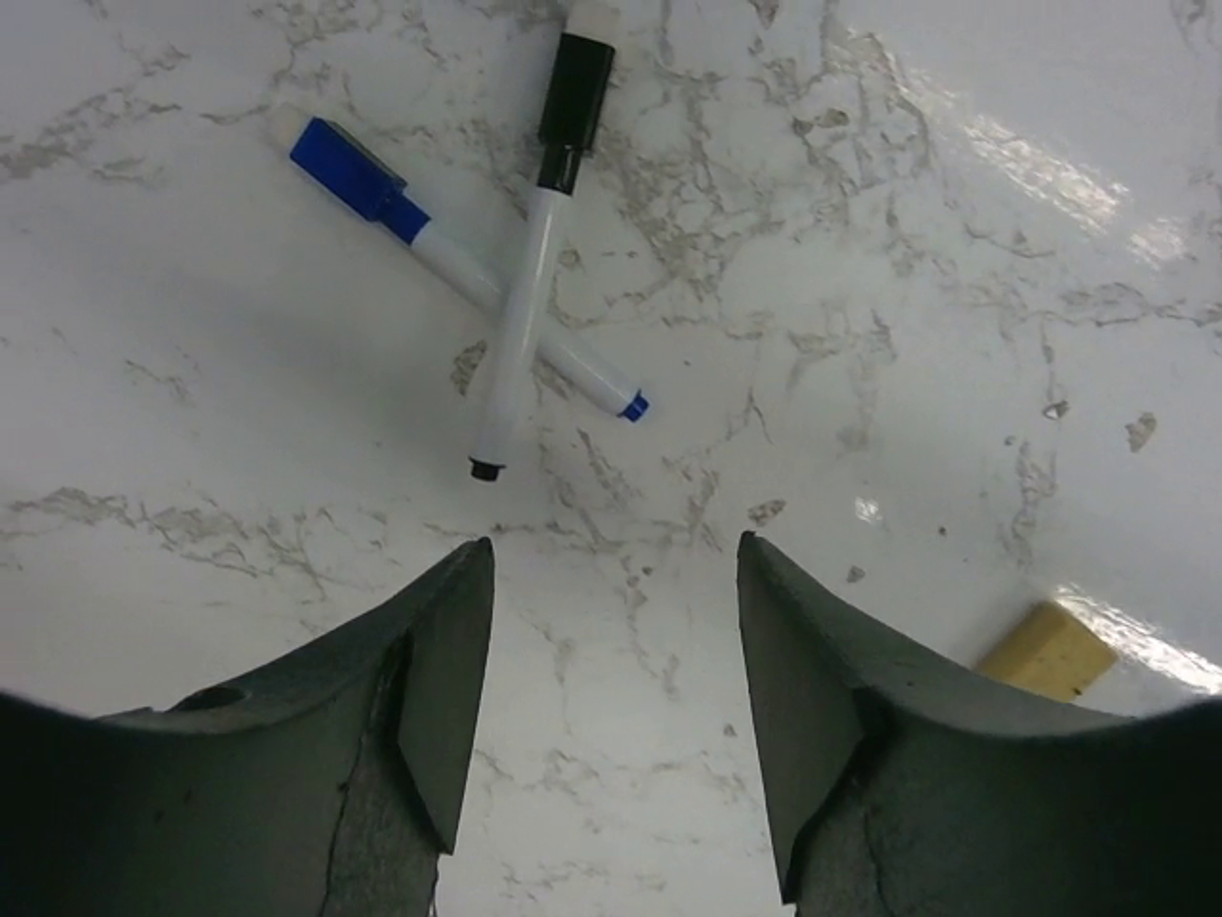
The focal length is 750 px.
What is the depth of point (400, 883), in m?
0.09
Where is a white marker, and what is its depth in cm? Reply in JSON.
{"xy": [587, 52], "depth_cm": 16.5}
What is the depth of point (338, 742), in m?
0.07
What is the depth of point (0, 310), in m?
0.20
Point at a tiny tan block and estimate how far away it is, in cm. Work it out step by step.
Pixel: (1051, 658)
Edge pixels: (1013, 630), (1080, 695)
Size in pixels = √((1080 - 1013)² + (695 - 630)²) = 93 px
True size ≈ 2.6 cm
Depth = focal length × true size / size in pixels = 750 × 2.6 / 93 = 21.0 cm
